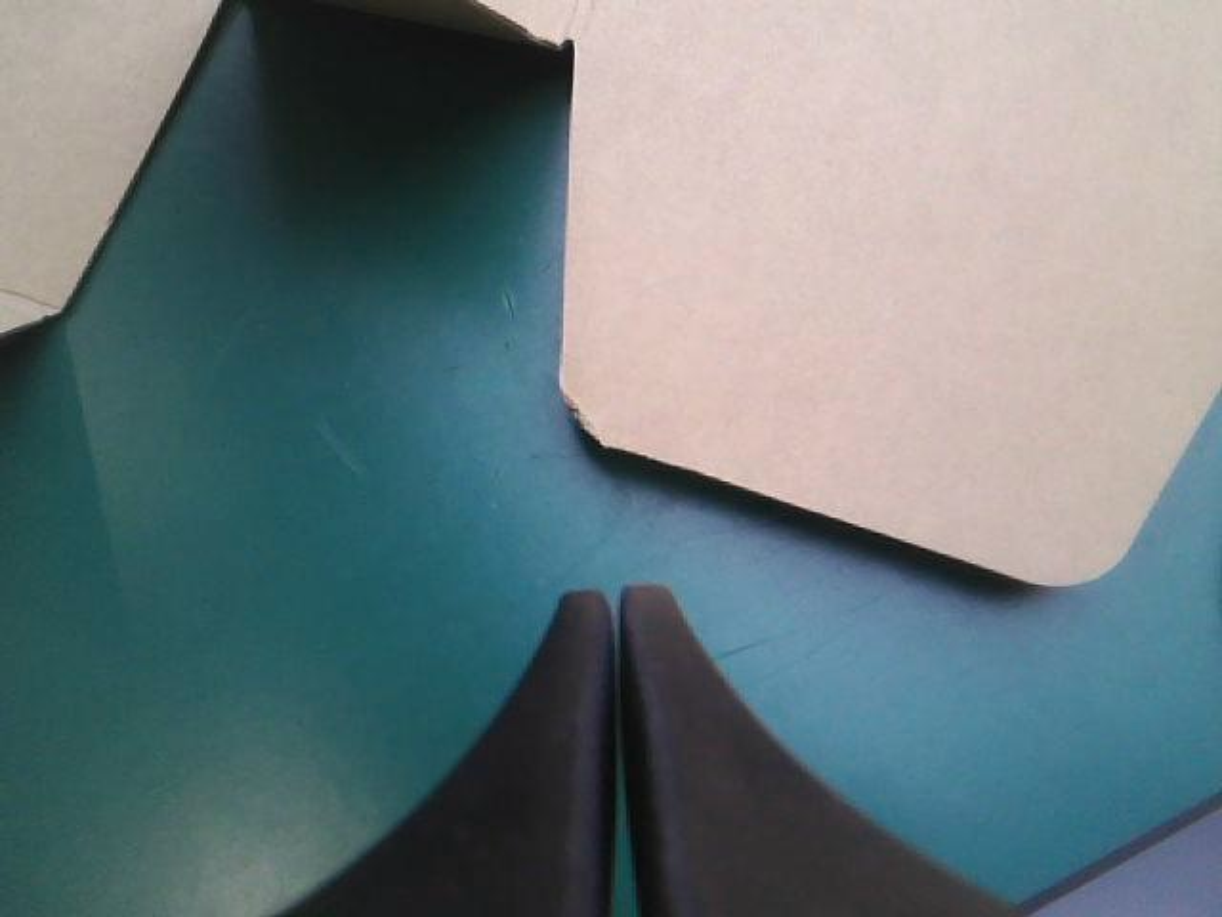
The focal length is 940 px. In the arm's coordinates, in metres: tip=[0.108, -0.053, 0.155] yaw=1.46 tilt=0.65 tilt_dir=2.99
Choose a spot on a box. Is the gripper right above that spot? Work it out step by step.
Box: at (879, 266)
Going straight down, the gripper lands at: (601, 670)
Gap right in the image ≈ 0.070 m
Gap up in the image ≈ 0.092 m
Image right, in the arm's axes = (cos(yaw), sin(yaw)) = (cos(1.46), sin(1.46)) = (0.111, 0.994)
Image up, in the arm's axes = (-sin(yaw), cos(yaw)) = (-0.994, 0.111)
Move = gap right * image right + gap up * image up = 0.070 * (0.111, 0.994) + 0.092 * (-0.994, 0.111) = (-0.084, 0.080) m
Target = tip + move = (0.108, -0.053) + (-0.084, 0.080) = (0.024, 0.027) m
Length of the move = sqrt((-0.084)^2 + 0.080^2) = 0.116 m
Lined up (within 0.02 m)? 0.116 >= 0.02, so no
